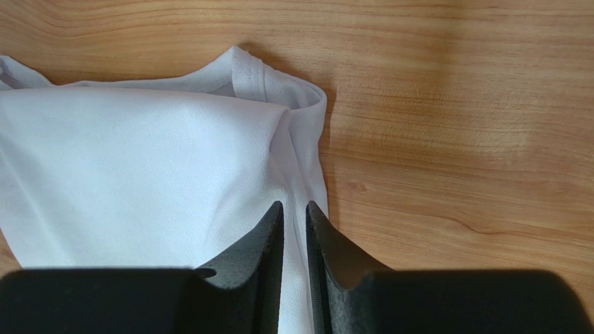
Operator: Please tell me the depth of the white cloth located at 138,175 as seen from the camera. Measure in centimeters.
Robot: 19.0 centimeters
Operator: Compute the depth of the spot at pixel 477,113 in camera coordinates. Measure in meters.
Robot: 0.137 meters
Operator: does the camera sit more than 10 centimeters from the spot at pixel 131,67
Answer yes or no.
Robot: Yes
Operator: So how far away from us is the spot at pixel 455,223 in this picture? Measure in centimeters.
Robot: 16.1 centimeters
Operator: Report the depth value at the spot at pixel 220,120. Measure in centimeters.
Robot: 15.4 centimeters
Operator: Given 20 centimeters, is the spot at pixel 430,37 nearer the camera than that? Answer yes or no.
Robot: Yes
